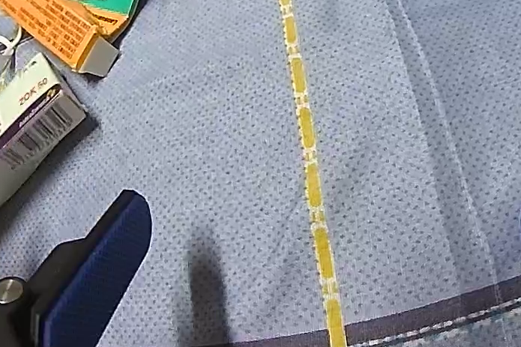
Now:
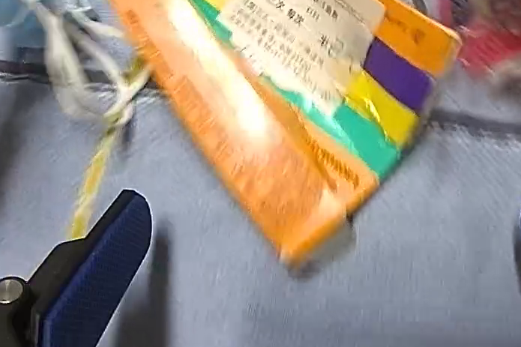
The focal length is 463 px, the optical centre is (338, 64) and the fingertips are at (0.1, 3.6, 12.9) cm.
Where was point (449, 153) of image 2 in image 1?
out of view
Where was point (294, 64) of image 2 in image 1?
out of view
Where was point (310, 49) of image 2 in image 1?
out of view
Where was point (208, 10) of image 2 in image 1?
out of view
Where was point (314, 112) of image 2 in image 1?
[97, 2]
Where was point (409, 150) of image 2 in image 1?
out of view
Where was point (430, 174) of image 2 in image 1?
[160, 2]
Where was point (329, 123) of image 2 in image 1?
[104, 3]
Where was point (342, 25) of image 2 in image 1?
out of view
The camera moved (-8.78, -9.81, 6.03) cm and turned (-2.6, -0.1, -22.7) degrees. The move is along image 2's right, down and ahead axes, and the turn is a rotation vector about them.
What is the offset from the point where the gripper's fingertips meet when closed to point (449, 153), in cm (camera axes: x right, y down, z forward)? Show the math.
Match in image 1: out of view, so can't triangulate
Depth by eye ≈ 13.9 cm
Right of the camera = (x − centre x) × depth / focal length = (449 − 338) × 13.9 / 463 = 3.3 cm
Down from the camera = (y − centre y) × depth / focal length = (153 − 64) × 13.9 / 463 = 2.7 cm
From the fingertips = (right, down, depth) − fingertips = (3.3, 2.7, 13.9) − (0.1, 3.6, 12.9) = (3.2, -0.9, 1.0) cm
Between the fingers? maybe
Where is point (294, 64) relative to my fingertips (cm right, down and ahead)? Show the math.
Match in image 1: out of view, so can't triangulate
Depth by eye ≈ 14.2 cm
Right of the camera = (x − centre x) × depth / focal length = (294 − 338) × 14.2 / 463 = -1.3 cm
Down from the camera = (y − centre y) × depth / focal length = (64 − 64) × 14.2 / 463 = 0.0 cm
From the fingertips = (right, down, depth) − fingertips = (-1.3, 0.0, 14.2) − (0.1, 3.6, 12.9) = (-1.4, -3.6, 1.3) cm
Between the fingers? no
